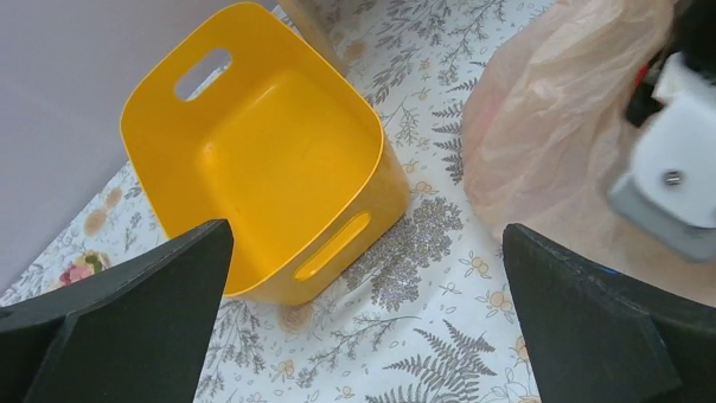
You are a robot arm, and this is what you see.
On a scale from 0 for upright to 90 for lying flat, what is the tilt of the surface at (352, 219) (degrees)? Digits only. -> 14
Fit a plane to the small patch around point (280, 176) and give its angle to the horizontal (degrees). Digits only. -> 0
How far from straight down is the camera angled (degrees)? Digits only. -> 32
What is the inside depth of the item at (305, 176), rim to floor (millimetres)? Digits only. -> 110
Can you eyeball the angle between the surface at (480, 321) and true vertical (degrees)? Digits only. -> 90
